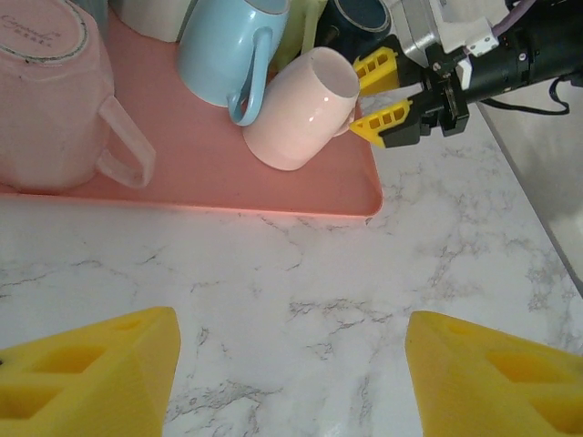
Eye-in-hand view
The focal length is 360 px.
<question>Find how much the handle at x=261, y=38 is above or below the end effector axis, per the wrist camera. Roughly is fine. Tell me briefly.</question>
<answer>I'd say 6 centimetres up.</answer>
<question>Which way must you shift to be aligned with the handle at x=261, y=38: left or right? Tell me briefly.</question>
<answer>left</answer>
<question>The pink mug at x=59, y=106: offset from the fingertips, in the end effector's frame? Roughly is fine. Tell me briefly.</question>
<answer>You'd move 12 centimetres left, 3 centimetres up and 11 centimetres forward.</answer>
